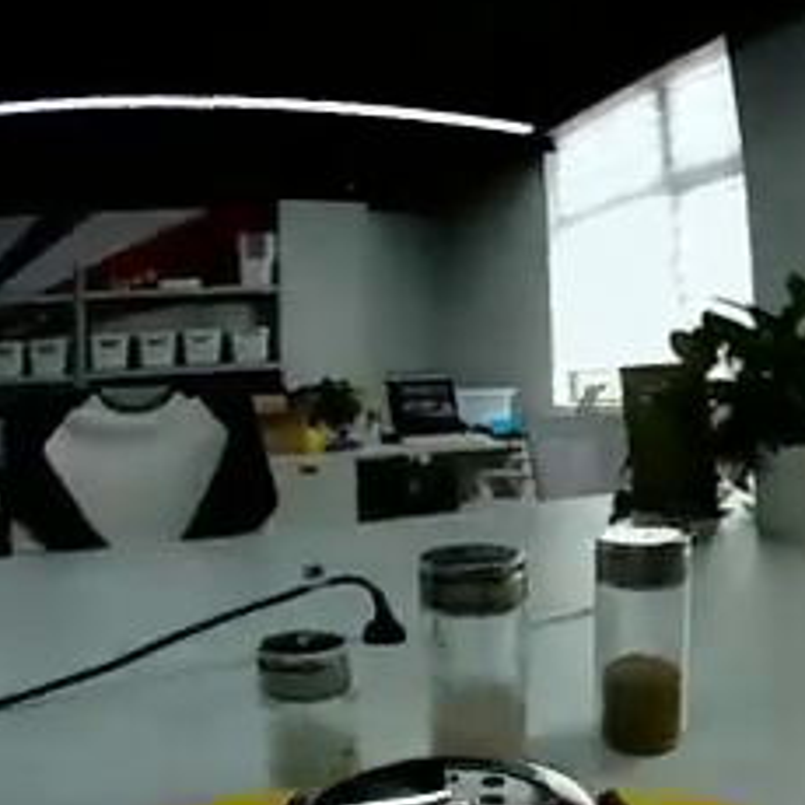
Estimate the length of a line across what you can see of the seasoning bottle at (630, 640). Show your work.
True span ≈ 5.0 cm
Edges: (596, 640), (687, 640)
Span in the image = 687 - 596 = 91 px
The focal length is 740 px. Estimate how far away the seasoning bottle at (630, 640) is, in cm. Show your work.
Distance = focal length × true span / span in the image = 740 × 5.0 / 91 = 40.7 cm
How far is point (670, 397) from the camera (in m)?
1.059
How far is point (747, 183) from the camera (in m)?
2.833
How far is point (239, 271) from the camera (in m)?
4.804
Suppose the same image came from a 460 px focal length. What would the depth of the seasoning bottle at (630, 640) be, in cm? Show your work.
Distance = focal length × true span / span in the image = 460 × 5.0 / 91 = 25.3 cm
